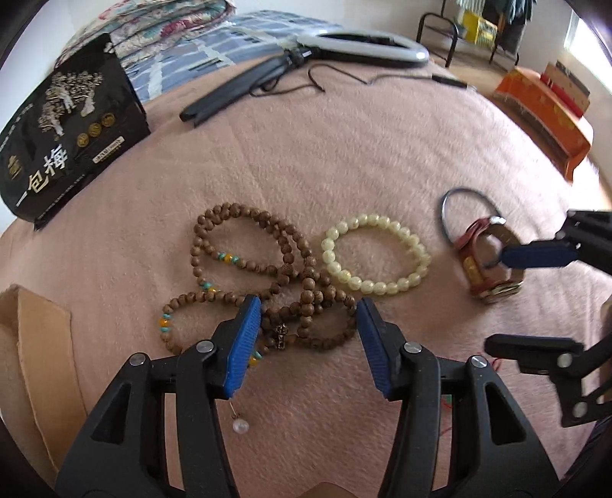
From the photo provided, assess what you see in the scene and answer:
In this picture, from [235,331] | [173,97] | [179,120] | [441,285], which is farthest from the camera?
[173,97]

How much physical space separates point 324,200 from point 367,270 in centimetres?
5.6

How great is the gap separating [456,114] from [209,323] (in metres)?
0.33

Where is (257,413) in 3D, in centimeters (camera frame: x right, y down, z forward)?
(-2.6, 9.1, 9.9)

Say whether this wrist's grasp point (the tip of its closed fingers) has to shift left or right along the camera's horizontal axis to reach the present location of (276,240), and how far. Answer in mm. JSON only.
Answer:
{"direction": "left", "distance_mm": 18}

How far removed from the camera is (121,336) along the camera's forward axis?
11.5 cm

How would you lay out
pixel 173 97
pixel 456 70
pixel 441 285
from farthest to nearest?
pixel 456 70
pixel 173 97
pixel 441 285

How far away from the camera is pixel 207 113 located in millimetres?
209

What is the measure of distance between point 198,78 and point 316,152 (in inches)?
10.33

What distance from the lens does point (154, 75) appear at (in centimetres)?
36.1

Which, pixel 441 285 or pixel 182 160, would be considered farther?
pixel 182 160

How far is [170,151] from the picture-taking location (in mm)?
194

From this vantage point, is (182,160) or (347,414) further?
(182,160)

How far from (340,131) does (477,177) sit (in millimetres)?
135

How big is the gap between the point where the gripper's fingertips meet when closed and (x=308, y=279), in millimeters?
16

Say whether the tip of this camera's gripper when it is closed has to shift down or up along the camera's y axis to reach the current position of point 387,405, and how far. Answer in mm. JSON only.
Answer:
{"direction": "down", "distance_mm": 53}

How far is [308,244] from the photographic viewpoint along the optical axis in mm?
143

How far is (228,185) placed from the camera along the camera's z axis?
0.17 m

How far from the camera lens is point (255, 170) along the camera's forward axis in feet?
0.57

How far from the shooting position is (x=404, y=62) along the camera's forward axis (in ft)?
0.87

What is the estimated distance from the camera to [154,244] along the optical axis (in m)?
0.15

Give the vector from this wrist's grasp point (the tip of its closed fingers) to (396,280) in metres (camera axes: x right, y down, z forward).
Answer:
(0.053, -0.012, 0.001)

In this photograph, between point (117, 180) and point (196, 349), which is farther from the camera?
point (117, 180)

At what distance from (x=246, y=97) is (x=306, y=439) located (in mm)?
314

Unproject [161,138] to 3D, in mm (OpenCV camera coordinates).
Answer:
(-162, -115, 207)

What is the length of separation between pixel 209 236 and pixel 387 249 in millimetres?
116

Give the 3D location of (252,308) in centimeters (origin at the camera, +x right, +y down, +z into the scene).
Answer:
(-2.5, 3.0, 10.3)
